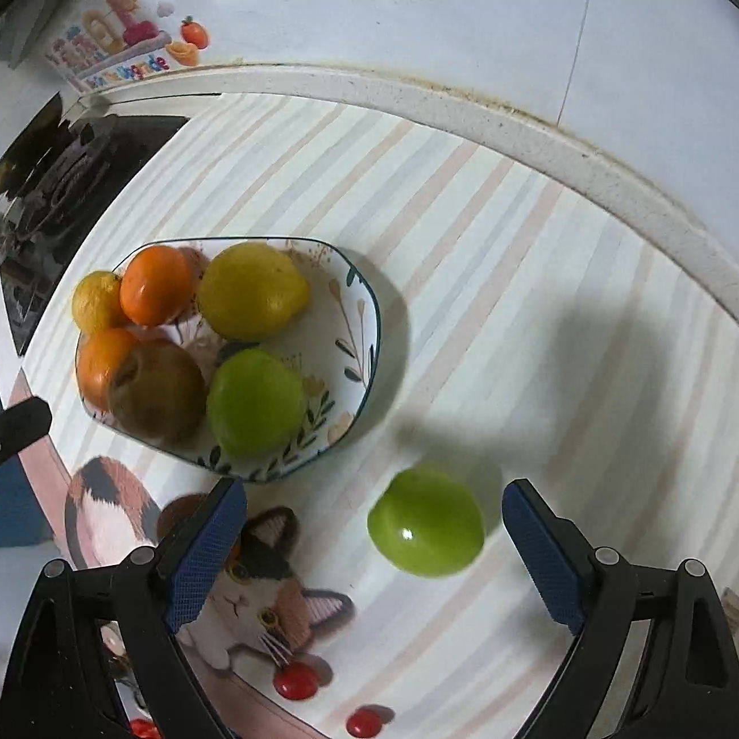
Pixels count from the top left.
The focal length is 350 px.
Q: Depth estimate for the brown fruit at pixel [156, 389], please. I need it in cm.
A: The brown fruit at pixel [156, 389] sits about 17.4 centimeters away.
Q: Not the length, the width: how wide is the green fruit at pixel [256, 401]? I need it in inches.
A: About 2.2 inches, judging by the image.
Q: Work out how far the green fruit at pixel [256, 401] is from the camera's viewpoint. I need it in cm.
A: I'd estimate 17.1 centimeters.
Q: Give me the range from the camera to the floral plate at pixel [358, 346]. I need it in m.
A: Estimated at 0.204 meters.
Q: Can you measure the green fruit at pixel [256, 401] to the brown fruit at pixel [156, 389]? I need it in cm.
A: It comes to 6.4 centimeters.
